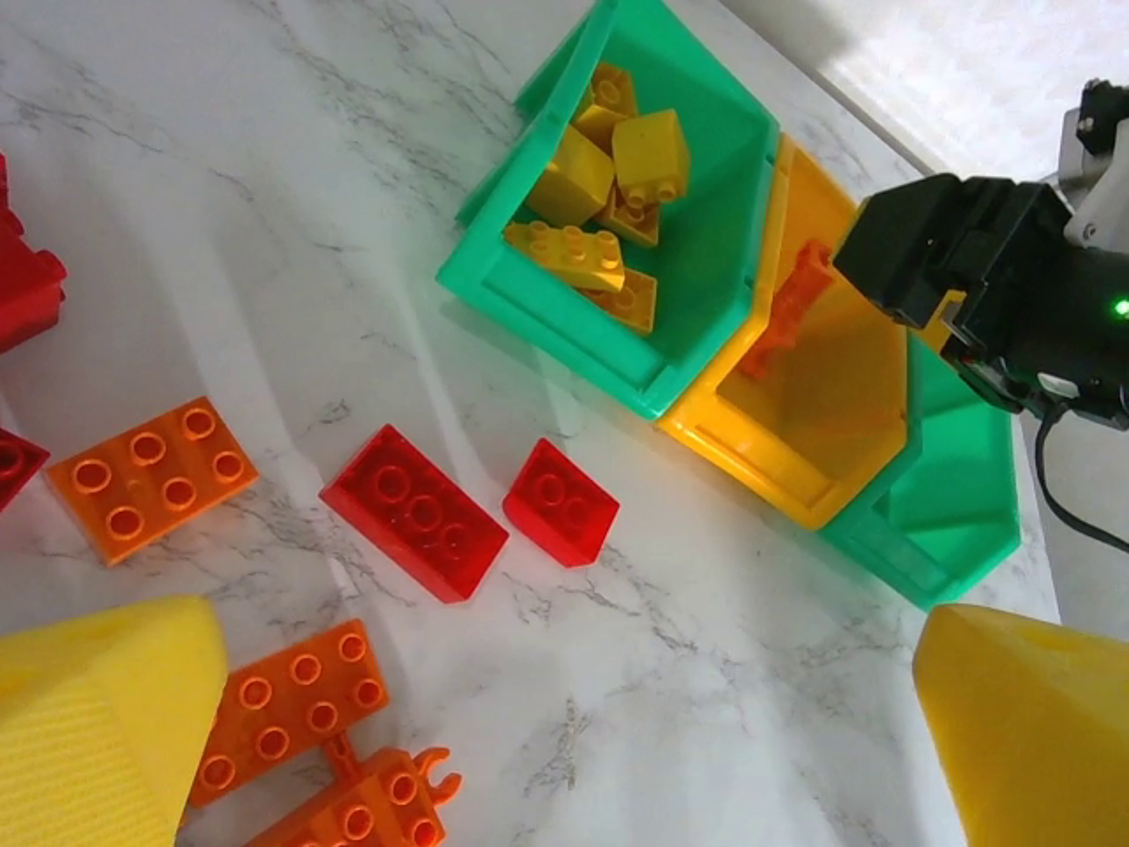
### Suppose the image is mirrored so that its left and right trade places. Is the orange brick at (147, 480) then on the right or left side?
right

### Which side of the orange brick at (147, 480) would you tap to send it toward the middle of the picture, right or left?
left

